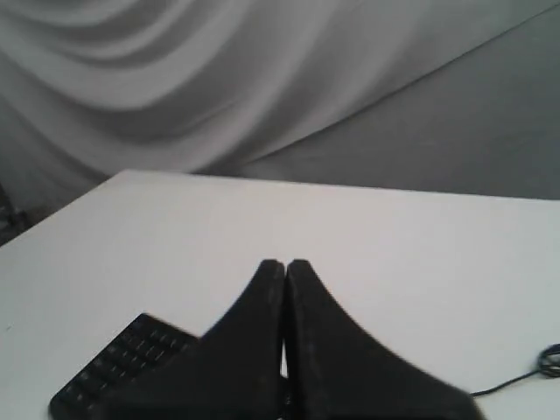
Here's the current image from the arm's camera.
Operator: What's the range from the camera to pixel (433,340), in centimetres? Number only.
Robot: 45.0
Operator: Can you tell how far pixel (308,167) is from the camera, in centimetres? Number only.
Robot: 136.9
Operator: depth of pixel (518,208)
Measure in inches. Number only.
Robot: 23.7
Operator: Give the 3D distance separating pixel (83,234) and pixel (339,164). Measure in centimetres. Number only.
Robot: 74.3
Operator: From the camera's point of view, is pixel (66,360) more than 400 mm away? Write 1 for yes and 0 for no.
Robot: 1
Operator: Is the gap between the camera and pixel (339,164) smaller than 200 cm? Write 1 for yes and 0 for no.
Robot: 1
